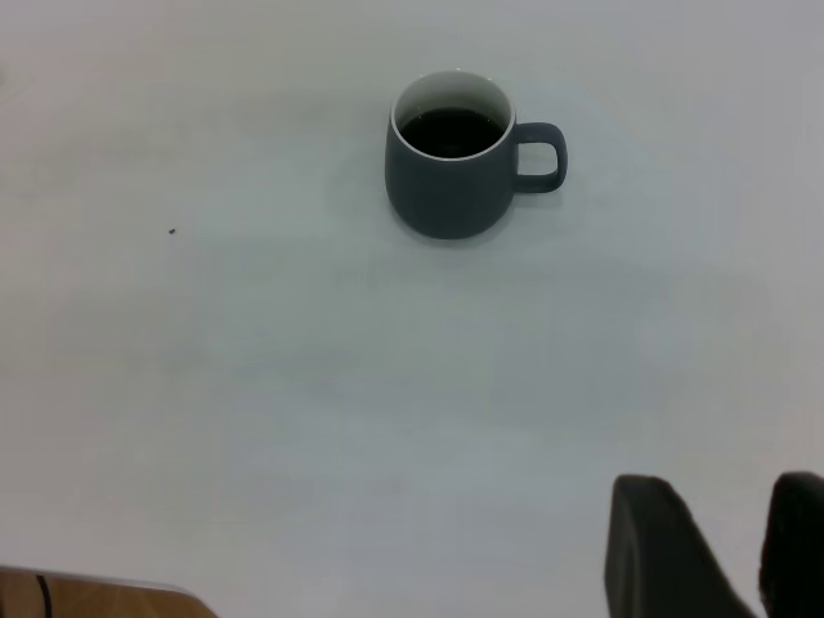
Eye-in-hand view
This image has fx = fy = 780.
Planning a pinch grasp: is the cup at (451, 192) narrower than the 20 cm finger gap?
Yes.
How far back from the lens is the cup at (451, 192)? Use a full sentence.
The estimated depth of the cup at (451, 192) from the camera is 51.6 cm.
